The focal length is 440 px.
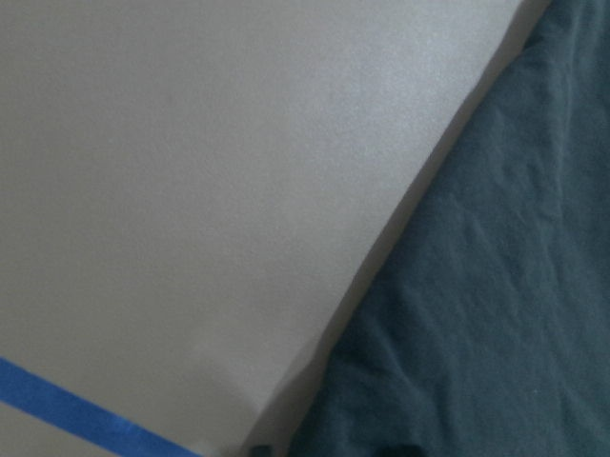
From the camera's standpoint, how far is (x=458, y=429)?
17.3cm

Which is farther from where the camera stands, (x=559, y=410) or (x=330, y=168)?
(x=559, y=410)

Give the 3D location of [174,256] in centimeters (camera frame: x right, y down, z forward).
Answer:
(-3.9, 0.8, 13.4)

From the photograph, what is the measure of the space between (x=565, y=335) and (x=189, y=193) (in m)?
0.18

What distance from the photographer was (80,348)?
0.402 ft

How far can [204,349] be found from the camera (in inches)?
5.46

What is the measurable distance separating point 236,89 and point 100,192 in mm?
52

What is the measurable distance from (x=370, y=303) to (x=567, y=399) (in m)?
0.12

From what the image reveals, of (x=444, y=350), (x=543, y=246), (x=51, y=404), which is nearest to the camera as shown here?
(x=51, y=404)

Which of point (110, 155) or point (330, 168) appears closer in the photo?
point (110, 155)

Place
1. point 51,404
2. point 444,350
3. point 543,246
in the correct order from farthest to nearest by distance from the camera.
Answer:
point 543,246, point 444,350, point 51,404

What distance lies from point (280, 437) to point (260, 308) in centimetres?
4.5

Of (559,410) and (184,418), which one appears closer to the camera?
(184,418)

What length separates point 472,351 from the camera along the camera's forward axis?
0.18 meters

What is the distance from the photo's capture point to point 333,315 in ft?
0.52

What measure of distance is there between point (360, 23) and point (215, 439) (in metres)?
0.15

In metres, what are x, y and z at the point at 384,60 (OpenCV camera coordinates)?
(0.030, -0.064, 0.166)

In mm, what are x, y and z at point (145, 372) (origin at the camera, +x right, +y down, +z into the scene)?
(-47, 42, 130)

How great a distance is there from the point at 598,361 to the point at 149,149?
0.753ft

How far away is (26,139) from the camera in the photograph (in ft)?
0.38

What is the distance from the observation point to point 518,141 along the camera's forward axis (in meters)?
0.19

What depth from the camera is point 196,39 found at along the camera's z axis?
13.5 centimetres

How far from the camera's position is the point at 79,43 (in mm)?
121
